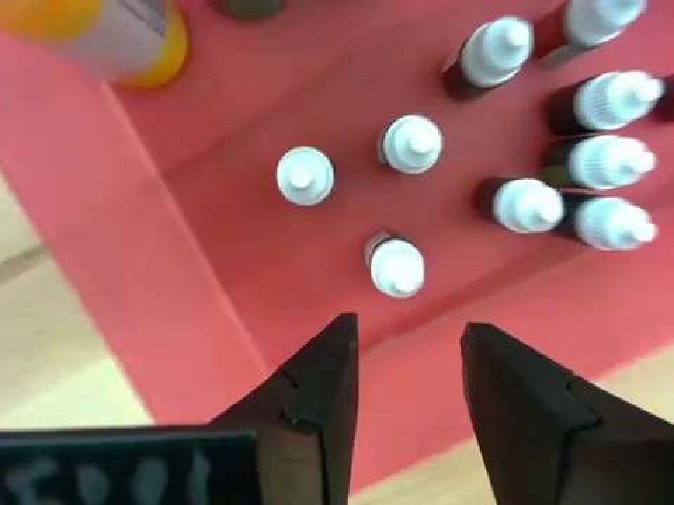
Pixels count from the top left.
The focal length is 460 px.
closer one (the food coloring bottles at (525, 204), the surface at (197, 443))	The surface at (197, 443)
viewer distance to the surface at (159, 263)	15 centimeters
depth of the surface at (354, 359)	9 centimeters
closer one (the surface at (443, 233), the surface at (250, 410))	The surface at (250, 410)
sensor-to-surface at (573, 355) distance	19 centimeters
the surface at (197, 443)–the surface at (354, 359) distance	5 centimeters
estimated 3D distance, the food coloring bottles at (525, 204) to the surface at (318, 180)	6 centimeters
